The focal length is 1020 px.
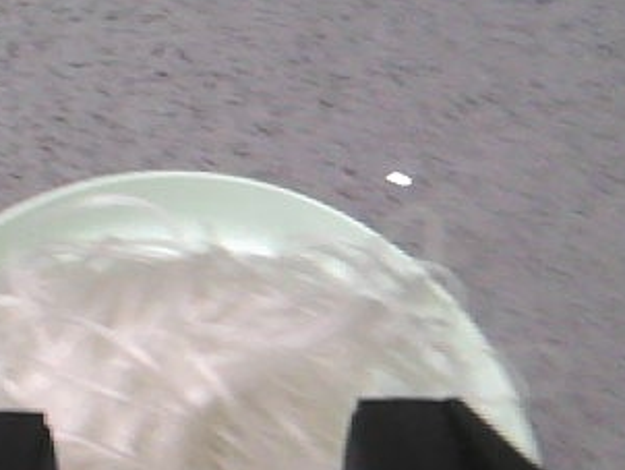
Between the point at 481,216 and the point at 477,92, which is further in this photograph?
the point at 477,92

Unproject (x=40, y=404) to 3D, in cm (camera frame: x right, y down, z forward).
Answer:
(-7.2, 4.5, 26.6)

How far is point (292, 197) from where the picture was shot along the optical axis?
0.305 meters

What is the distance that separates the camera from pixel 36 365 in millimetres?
279

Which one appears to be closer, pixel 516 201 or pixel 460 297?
pixel 460 297

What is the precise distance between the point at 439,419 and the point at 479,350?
0.192m

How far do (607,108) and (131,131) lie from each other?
170 millimetres

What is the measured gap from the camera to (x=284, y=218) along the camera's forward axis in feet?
1.011

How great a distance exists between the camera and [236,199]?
30.6 centimetres

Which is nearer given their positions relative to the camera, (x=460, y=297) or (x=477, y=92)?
(x=460, y=297)

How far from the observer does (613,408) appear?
0.319 m

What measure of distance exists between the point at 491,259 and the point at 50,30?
0.166m

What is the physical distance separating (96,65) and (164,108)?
0.094ft

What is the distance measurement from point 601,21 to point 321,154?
13.0 cm

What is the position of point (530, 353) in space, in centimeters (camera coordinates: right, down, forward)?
(6.5, 3.5, 32.2)

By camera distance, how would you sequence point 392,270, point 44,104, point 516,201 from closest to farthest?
point 392,270 → point 44,104 → point 516,201

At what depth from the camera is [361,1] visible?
379 millimetres

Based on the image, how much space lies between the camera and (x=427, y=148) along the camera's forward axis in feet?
1.155

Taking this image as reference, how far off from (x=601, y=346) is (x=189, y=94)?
153 millimetres

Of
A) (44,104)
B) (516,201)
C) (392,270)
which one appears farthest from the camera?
(516,201)

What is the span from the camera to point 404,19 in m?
0.379

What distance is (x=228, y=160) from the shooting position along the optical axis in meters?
0.333

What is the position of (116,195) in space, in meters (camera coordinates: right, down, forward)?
(-0.058, -0.012, 0.298)
